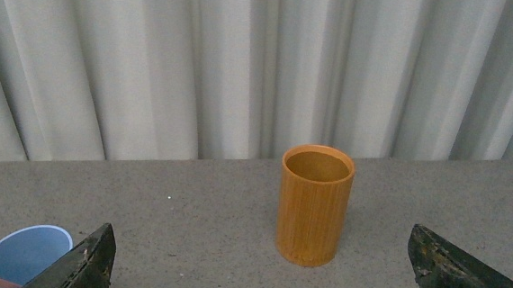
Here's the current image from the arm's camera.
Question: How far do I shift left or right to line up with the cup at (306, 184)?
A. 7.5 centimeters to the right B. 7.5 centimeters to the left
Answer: A. 7.5 centimeters to the right

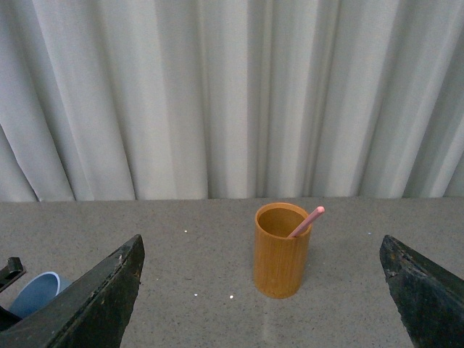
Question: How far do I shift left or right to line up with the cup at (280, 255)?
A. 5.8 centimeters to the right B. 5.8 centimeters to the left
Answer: A. 5.8 centimeters to the right

